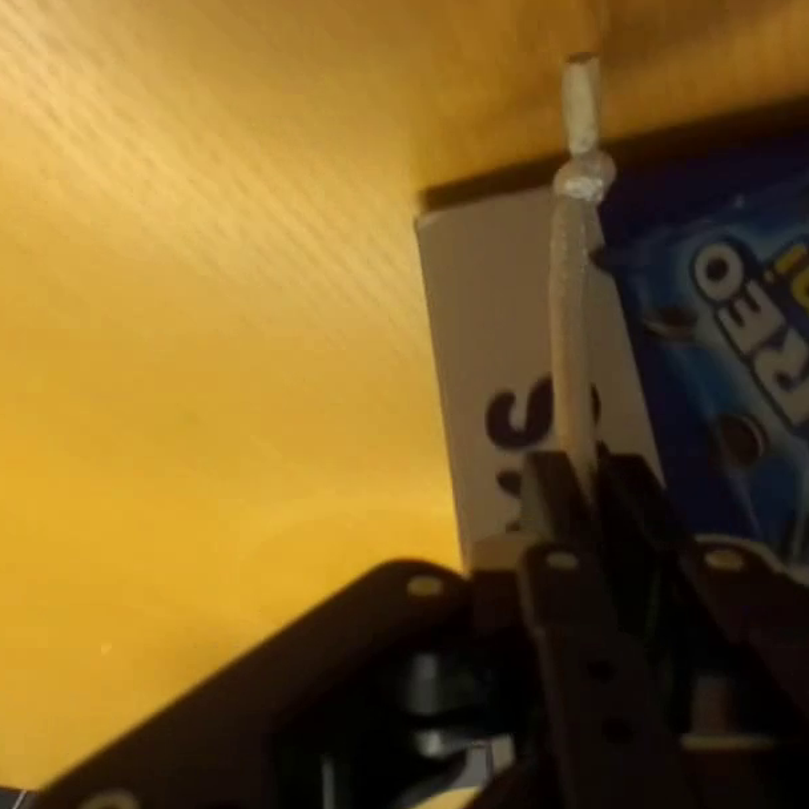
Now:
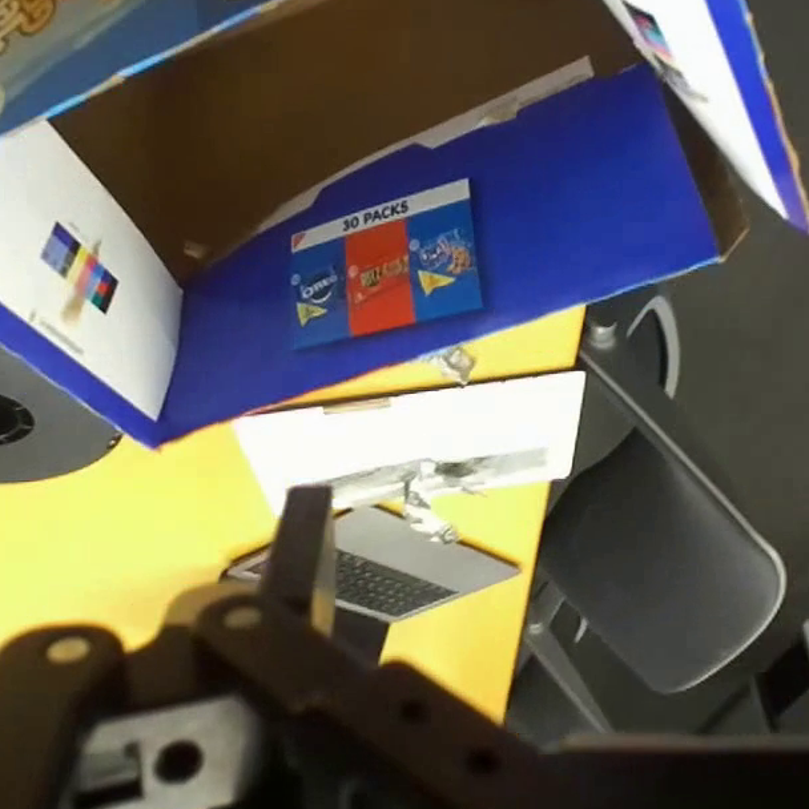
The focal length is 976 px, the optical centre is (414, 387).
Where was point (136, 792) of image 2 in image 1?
on the gripper
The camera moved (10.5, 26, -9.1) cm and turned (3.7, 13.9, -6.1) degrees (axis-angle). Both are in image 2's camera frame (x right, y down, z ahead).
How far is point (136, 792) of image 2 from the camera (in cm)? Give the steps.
Match in image 1: it moves with the camera, so can't triangulate
Depth ≈ 11.2 cm
